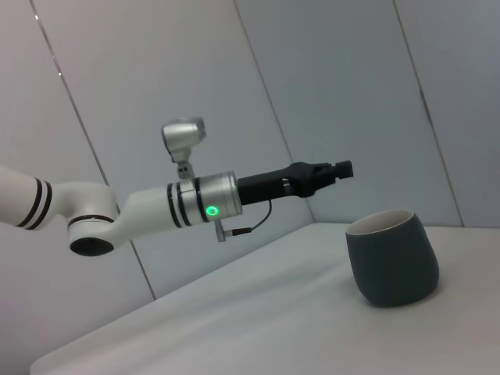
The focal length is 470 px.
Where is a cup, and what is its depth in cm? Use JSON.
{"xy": [394, 266], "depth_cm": 50.8}
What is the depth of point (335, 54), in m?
0.78
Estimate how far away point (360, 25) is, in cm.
70.8
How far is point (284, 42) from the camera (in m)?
0.88
